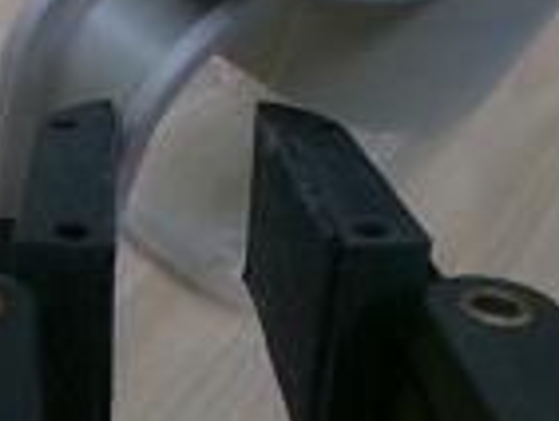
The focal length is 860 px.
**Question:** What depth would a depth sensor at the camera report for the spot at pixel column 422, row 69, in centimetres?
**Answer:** around 12.4 cm

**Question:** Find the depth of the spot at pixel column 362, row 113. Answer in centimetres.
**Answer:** around 12.1 cm

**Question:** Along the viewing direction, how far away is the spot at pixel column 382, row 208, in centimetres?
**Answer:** around 8.8 cm

